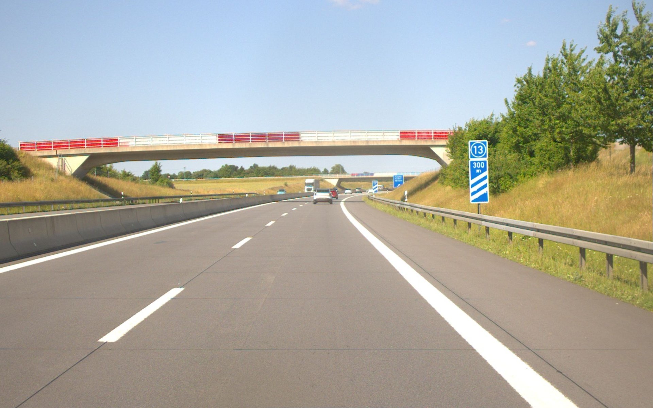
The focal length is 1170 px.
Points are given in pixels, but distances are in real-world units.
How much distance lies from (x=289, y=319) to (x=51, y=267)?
9.46m

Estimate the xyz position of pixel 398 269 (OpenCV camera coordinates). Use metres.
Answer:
(1.35, 1.26, 21.10)

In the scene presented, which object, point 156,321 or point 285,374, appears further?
point 156,321

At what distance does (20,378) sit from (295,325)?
4013 millimetres

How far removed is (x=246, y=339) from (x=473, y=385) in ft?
10.8

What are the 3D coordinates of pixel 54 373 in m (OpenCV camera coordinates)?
(-2.19, 1.40, 9.45)

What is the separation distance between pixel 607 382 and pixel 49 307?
772cm

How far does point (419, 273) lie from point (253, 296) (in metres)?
5.08

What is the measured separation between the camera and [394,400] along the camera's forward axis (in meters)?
8.28

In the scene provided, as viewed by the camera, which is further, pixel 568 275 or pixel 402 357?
pixel 568 275

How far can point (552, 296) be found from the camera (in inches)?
635

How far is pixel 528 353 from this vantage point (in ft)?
34.9

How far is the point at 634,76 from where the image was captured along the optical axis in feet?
160

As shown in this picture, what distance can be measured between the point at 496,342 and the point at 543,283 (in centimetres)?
724

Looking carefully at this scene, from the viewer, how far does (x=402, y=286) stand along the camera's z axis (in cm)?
1765

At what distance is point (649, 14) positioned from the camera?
49039mm

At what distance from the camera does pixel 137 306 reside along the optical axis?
14.5m

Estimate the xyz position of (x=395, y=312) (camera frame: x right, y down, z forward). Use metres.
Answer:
(0.85, 1.34, 13.98)

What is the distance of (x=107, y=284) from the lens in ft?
58.2

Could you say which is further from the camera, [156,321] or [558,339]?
[156,321]

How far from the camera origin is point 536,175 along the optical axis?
66.0 metres

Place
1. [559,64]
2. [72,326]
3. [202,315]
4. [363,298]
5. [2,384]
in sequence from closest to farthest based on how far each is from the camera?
[2,384], [72,326], [202,315], [363,298], [559,64]

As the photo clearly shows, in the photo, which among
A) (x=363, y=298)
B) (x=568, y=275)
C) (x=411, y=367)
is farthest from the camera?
(x=568, y=275)
